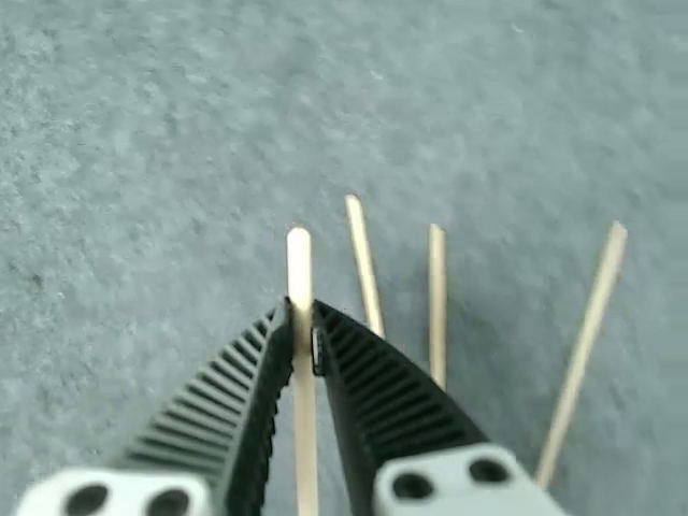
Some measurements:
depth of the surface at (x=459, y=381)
It's 25.9 centimeters away.

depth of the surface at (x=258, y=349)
It's 11.0 centimeters away.

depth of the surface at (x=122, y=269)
It's 23.8 centimeters away.

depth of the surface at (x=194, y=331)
It's 24.3 centimeters away.

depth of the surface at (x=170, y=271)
It's 24.0 centimeters away.

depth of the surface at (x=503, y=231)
It's 25.9 centimeters away.

